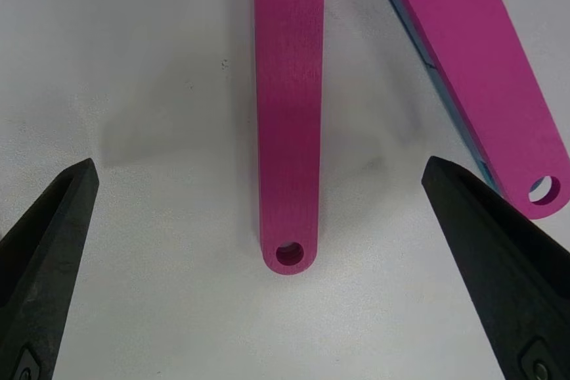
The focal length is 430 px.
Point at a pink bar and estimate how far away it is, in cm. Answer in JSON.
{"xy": [284, 141], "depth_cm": 12.4}
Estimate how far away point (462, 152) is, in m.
0.133
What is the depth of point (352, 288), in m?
0.153
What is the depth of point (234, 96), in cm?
12.5
